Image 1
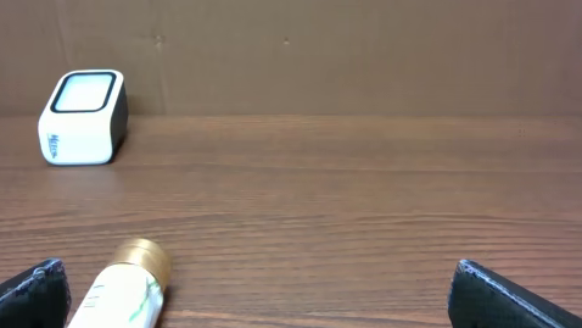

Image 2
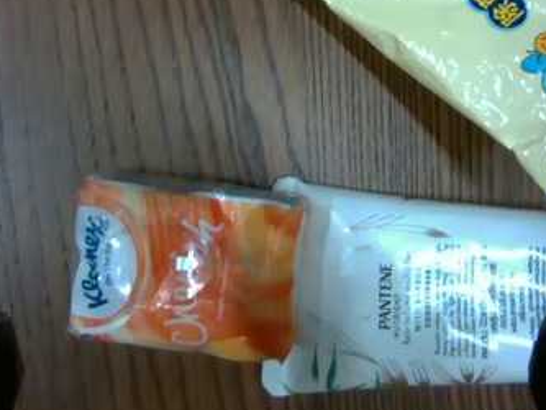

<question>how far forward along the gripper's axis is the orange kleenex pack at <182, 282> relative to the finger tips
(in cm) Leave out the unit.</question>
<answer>5.9</answer>
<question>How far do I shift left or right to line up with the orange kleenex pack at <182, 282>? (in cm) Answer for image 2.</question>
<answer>left by 2.8</answer>
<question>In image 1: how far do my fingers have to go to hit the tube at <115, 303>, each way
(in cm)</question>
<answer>left by 9.3, down by 13.4, forward by 11.5</answer>
